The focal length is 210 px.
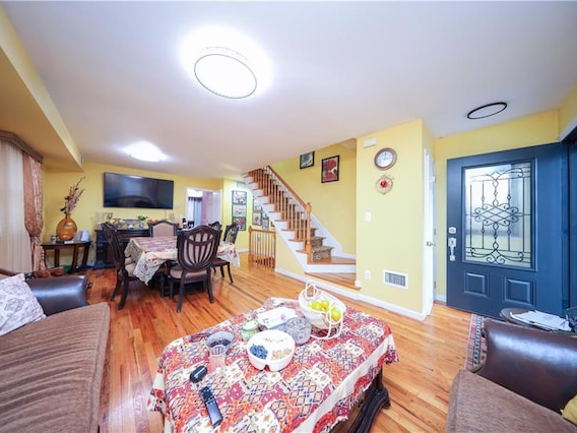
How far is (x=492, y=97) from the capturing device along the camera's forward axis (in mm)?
1887

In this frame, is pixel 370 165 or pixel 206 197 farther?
pixel 206 197

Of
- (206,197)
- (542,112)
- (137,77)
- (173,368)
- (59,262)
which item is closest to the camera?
(173,368)

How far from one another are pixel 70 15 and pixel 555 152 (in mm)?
3974

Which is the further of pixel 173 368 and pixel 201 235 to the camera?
pixel 201 235

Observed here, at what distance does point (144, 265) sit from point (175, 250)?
35 centimetres

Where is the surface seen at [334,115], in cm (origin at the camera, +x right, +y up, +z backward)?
(50, 110, -228)

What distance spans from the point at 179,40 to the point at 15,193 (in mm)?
2994

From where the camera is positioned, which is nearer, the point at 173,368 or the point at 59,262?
the point at 173,368

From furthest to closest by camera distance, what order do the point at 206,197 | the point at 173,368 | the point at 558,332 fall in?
the point at 206,197 → the point at 558,332 → the point at 173,368

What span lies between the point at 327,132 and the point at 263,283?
2.57 m

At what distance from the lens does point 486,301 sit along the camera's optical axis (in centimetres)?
239

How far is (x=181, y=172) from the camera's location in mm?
5148

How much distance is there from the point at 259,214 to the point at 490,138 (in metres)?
5.04

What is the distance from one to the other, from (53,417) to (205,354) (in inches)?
20.9

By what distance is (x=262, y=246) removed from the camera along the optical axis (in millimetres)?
5069

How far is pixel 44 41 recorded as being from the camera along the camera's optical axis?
1.31 metres

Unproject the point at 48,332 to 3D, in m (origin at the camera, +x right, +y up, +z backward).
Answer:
(-1.44, -0.70, -1.24)

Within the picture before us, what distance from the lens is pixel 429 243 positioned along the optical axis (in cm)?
246

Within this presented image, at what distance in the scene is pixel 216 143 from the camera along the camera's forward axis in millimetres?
3160

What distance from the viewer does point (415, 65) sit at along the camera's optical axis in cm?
152

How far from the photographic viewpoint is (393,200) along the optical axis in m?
2.56

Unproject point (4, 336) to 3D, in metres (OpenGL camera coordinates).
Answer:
(-1.64, -0.69, -1.19)
